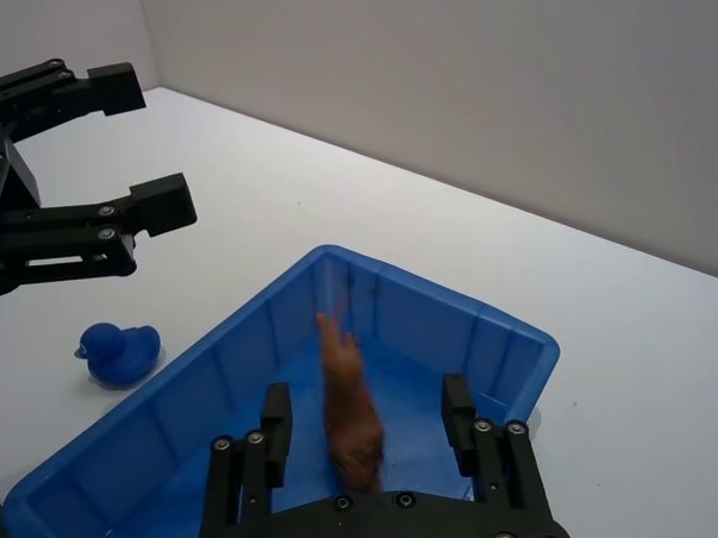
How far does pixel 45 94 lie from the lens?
197mm

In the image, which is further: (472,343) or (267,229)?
(267,229)

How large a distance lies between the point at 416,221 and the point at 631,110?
0.228 metres

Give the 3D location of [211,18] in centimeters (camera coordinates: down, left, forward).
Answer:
(-36.1, 21.3, 67.2)

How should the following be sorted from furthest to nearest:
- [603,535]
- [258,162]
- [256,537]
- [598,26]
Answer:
1. [258,162]
2. [598,26]
3. [603,535]
4. [256,537]

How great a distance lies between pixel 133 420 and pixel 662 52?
0.483m

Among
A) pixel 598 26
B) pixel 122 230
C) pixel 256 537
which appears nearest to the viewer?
pixel 256 537

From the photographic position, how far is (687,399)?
1.076ft

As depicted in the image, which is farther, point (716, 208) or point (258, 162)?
point (258, 162)

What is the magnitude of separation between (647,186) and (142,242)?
50.8cm

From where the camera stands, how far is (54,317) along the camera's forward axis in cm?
38.6

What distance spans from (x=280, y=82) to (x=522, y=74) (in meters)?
0.338

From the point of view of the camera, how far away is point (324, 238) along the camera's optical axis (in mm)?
474

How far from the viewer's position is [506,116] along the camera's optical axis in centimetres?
50.3

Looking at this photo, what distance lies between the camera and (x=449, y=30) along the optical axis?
491 millimetres

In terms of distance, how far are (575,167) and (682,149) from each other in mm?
94

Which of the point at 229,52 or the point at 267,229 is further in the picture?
the point at 229,52

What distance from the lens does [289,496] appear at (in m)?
0.269

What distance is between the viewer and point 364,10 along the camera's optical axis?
1.752ft

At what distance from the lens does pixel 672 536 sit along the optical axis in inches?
10.08

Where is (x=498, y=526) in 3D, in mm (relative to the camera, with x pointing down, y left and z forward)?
(57, -31, 102)

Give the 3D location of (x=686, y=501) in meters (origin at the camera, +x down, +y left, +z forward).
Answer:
(0.137, -0.192, 0.271)

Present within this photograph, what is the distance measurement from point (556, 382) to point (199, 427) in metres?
0.247
